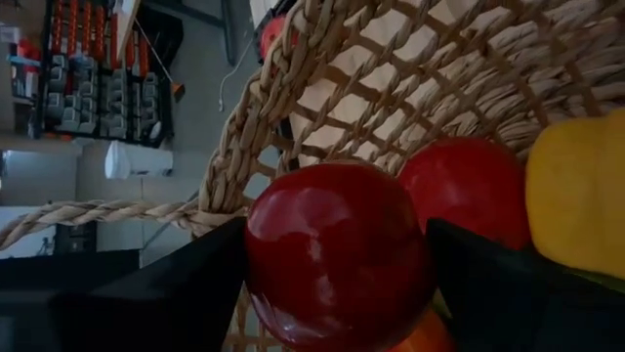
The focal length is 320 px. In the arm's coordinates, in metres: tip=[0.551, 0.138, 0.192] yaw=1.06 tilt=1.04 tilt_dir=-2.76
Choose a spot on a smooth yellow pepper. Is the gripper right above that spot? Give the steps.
Smooth yellow pepper: pixel (578, 191)
Spot straight below the gripper: (344, 234)
Error right in the image ~ 0.043 m
Error up in the image ~ 0.019 m
Image right, in the arm's axes = (cos(yaw), sin(yaw)) = (cos(1.06), sin(1.06)) = (0.489, 0.872)
Image up, in the arm's axes = (-sin(yaw), cos(yaw)) = (-0.872, 0.489)
Move = error right * image right + error up * image up = 0.043 * (0.489, 0.872) + 0.019 * (-0.872, 0.489) = (0.004, 0.047) m
New position = tip + move = (0.551, 0.138) + (0.004, 0.047) = (0.555, 0.185) m
Distance to move = sqrt(0.004**2 + 0.047**2) = 0.047 m
Lined up (within 0.02 m)? 0.047 >= 0.02, so no
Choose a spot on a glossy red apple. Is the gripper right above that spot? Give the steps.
Glossy red apple: pixel (336, 255)
Spot straight below the gripper: (344, 234)
Error right in the image ~ 0.018 m, after correcting for the viewing angle (in raw pixels, the point is left of the landing spot)
Error up in the image ~ -0.007 m
Image right, in the arm's axes = (cos(yaw), sin(yaw)) = (cos(1.06), sin(1.06)) = (0.489, 0.872)
Image up, in the arm's axes = (-sin(yaw), cos(yaw)) = (-0.872, 0.489)
Move = error right * image right + error up * image up = 0.018 * (0.489, 0.872) + (-0.007) * (-0.872, 0.489) = (0.015, 0.012) m
New position = tip + move = (0.551, 0.138) + (0.015, 0.012) = (0.566, 0.150) m
Distance to move = sqrt(0.015**2 + 0.012**2) = 0.019 m
Lined up (within 0.02 m)? 0.019 < 0.02, so yes
